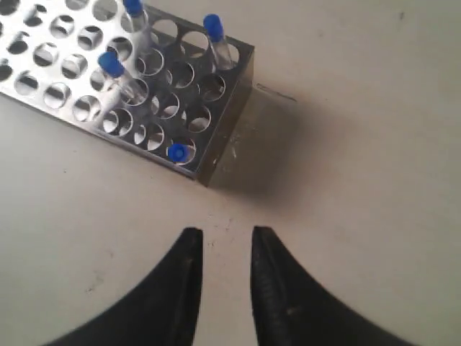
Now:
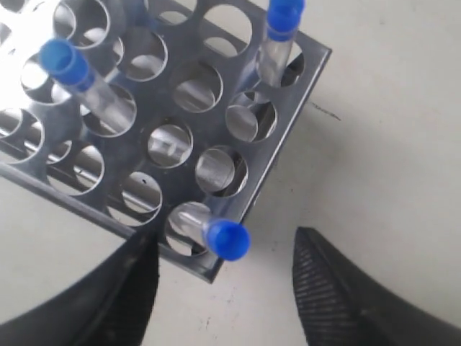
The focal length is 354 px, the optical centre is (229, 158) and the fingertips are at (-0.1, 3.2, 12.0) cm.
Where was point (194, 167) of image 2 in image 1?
[180, 116]
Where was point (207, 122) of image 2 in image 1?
[186, 92]
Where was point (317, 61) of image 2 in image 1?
[247, 54]
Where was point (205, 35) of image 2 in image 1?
[189, 52]
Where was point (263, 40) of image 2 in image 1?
[212, 45]
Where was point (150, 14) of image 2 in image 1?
[157, 45]
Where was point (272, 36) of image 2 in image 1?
[210, 39]
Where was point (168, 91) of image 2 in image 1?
[164, 78]
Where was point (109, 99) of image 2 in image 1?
[134, 85]
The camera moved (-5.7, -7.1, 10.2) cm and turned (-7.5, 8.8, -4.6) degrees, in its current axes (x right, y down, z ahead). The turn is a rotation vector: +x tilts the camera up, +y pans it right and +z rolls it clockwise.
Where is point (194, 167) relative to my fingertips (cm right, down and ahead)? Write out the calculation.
In image 1: (180, 116)
Lens distortion: small
Corrected for the turn = (180, 116) rotated by (7.5, -8.8, 4.6) degrees = (127, 59)
Shift in y = 59 - 167 = -108 px
Pixels from centre = 59 - 158 = -99 px
Depth = (focal length * move down - pixels from centre * move ahead) / shift = (354 * (-7.1) - (-99) * 10.2) / (-108) = (-2513.4 - (-1009.8)) / (-108) = -1503.6 / (-108) = 13.9 cm
Right of the camera = (x - centre x) * depth / focal length = (194 - 229) * 13.9 / 354 = -1.4 cm
Down from the camera = (y - centre y) * depth / focal length = (167 - 158) * 13.9 / 354 = 0.4 cm
Offset = (right, down, depth) - fingertips = (-1.4, 0.4, 13.9) - (-0.1, 3.2, 12.0) = (-1.3, -2.8, 1.9) cm
Between the fingers? no
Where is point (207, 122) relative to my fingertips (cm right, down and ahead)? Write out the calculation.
In image 1: (186, 92)
Lens distortion: small
Corrected for the turn = (186, 92) rotated by (7.5, -8.8, 4.6) degrees = (135, 34)
Shift in y = 34 - 122 = -88 px
Pixels from centre = 34 - 158 = -124 px
Depth = (focal length * move down - pixels from centre * move ahead) / shift = (354 * (-7.1) - (-124) * 10.2) / (-88) = (-2513.4 - (-1264.8)) / (-88) = -1248.6 / (-88) = 14.2 cm
Right of the camera = (x - centre x) * depth / focal length = (207 - 229) * 14.2 / 354 = -0.9 cm
Down from the camera = (y - centre y) * depth / focal length = (122 - 158) * 14.2 / 354 = -1.4 cm
Offset = (right, down, depth) - fingertips = (-0.9, -1.4, 14.2) - (-0.1, 3.2, 12.0) = (-0.8, -4.6, 2.2) cm
Between the fingers? no
